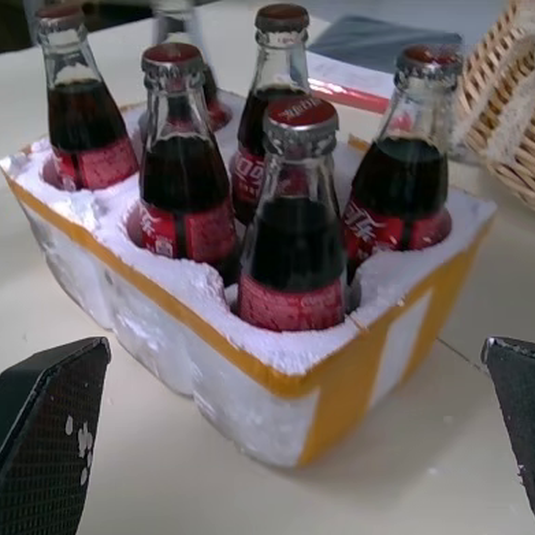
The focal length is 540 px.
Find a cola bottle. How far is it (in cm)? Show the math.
Location: (293, 279)
Edge pixels: (292, 99), (292, 330)
Size in the image = 330 - 99 = 231 px
Actual size ~ 9.4 cm
Depth = focal length * actual size / size in the image = 540 * 9.4 / 231 = 22.0 cm
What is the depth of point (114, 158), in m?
0.324
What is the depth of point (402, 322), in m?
0.258
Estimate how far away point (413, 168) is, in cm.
25.1
